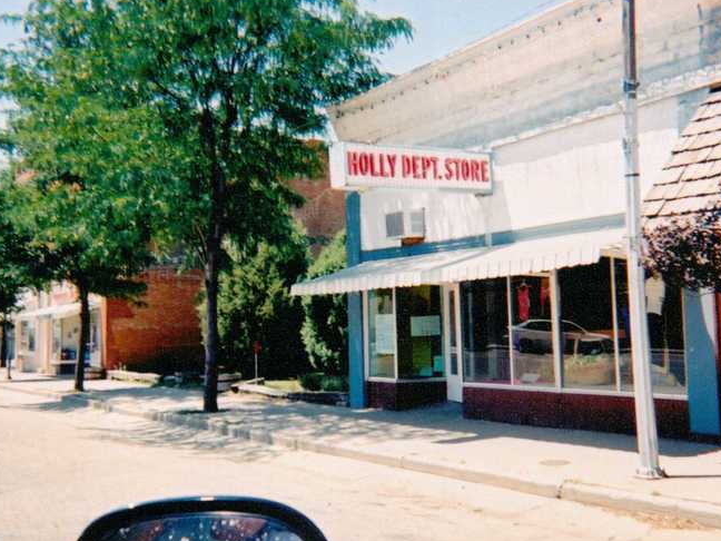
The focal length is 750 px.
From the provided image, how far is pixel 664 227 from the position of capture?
6.98m

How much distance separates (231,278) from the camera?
23505 millimetres

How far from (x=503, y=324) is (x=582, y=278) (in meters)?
1.82

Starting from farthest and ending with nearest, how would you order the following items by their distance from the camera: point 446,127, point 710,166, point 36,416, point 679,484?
1. point 36,416
2. point 446,127
3. point 710,166
4. point 679,484

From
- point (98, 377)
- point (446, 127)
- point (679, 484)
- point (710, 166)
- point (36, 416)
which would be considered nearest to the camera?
point (679, 484)

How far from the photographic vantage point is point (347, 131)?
1591cm

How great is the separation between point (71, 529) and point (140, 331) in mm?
23994

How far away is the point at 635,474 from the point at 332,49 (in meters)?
9.58

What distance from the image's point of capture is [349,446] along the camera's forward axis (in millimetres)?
10866

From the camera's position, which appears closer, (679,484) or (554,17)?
(679,484)

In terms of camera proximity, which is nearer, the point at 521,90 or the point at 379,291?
the point at 521,90

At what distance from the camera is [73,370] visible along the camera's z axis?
33.6 metres

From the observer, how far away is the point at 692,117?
32.1ft

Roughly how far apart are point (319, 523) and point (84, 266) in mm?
14952

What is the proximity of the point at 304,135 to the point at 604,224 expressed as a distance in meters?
6.97

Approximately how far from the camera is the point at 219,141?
15.1 metres

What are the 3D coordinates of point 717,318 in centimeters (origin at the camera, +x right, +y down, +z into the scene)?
(451, 61, 933)

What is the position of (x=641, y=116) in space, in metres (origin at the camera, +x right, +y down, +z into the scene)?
(3.99, -2.19, 10.50)

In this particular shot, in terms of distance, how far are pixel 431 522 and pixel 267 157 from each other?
9.92m

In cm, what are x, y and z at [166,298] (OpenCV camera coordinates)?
(-783, 114, 3032)

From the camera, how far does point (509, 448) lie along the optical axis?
32.8ft

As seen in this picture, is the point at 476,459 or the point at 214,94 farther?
the point at 214,94

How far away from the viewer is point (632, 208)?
312 inches
